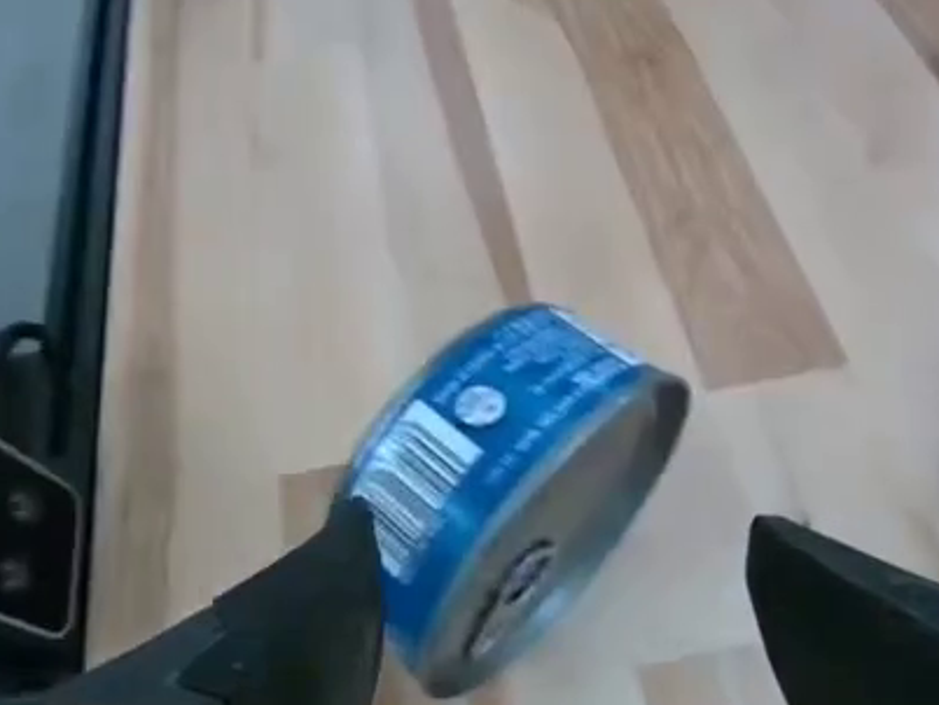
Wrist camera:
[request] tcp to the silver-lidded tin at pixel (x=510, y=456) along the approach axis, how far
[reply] 0.9 in
